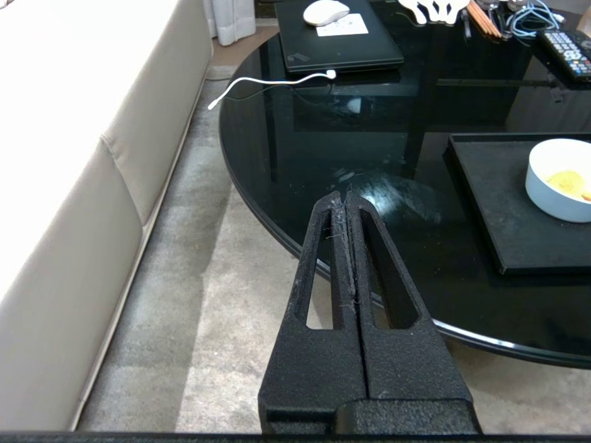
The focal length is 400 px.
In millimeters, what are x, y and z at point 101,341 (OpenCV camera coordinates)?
(-337, 210, 704)

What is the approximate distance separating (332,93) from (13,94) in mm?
606

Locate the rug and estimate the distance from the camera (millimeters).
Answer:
[234,295], 955 millimeters

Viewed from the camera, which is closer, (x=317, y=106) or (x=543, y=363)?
(x=543, y=363)

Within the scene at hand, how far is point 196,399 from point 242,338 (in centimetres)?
15.1

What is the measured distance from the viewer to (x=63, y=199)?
583 mm

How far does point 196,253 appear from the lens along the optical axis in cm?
104.7

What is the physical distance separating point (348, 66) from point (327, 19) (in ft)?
0.587

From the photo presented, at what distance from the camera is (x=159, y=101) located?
97.3 cm

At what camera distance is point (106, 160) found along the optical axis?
0.718 m

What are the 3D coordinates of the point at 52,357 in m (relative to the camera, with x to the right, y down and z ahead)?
(-0.336, 0.189, 0.559)

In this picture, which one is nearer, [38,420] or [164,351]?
[38,420]

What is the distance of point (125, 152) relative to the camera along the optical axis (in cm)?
78.8

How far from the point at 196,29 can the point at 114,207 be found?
808 millimetres

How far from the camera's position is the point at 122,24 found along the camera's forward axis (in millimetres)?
1001

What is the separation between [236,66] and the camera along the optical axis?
1.830m

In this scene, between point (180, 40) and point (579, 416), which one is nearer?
point (579, 416)

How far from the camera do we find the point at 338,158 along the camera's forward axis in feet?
1.969
